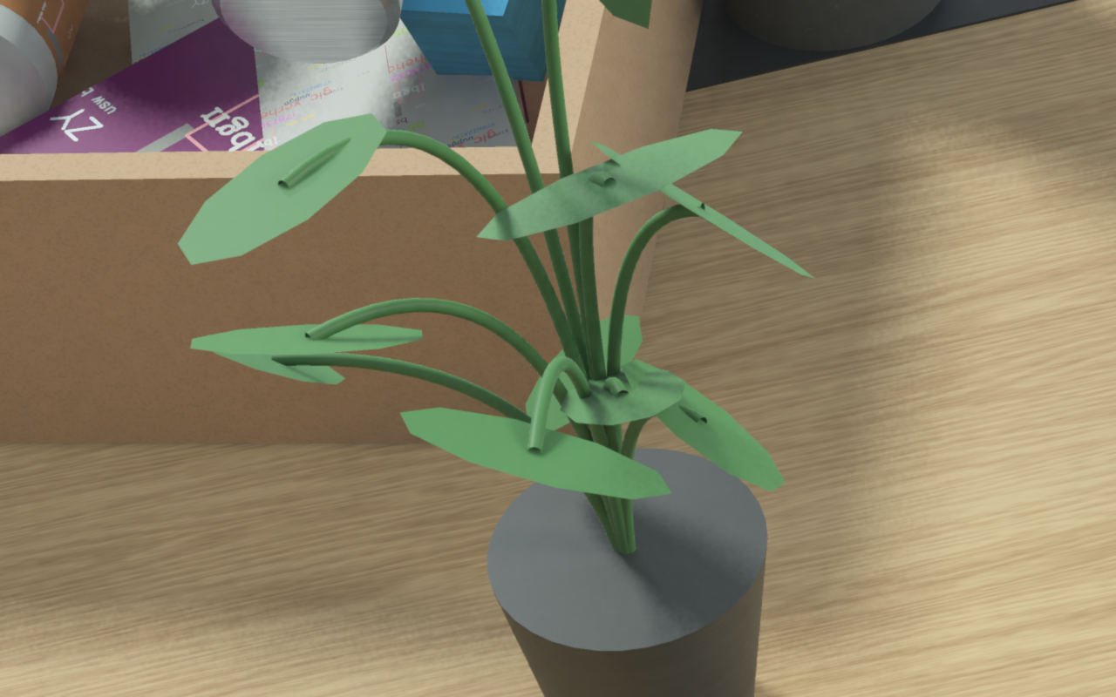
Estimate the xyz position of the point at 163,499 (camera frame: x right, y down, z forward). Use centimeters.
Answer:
(-13.5, 5.2, 128.5)

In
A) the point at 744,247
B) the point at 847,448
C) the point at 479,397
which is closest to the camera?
the point at 479,397

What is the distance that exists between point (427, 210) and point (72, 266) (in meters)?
0.128

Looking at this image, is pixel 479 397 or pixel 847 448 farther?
pixel 847 448

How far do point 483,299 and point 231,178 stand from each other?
0.092 m

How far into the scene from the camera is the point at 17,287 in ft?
4.145

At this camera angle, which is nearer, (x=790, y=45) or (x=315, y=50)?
(x=315, y=50)

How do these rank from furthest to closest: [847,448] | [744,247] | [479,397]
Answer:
1. [744,247]
2. [847,448]
3. [479,397]

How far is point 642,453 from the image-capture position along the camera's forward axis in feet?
3.796

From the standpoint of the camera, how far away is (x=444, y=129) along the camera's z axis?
1322 mm

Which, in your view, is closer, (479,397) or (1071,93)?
(479,397)

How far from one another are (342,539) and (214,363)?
0.248ft

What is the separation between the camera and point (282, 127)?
4.445 feet

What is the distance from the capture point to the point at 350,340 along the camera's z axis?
101.0cm

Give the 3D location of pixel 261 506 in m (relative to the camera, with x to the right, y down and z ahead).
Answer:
(-0.101, 0.054, 1.276)

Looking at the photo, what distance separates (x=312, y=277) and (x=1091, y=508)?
10.48 inches

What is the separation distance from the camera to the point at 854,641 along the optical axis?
3.906 feet

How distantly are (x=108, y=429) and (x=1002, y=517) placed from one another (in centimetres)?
31.3

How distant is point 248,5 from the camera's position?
1.289 meters

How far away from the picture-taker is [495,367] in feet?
4.119

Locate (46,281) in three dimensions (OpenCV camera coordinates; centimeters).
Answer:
(-17.2, -2.2, 126.0)

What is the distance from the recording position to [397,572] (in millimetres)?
1243

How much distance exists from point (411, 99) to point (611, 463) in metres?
0.395
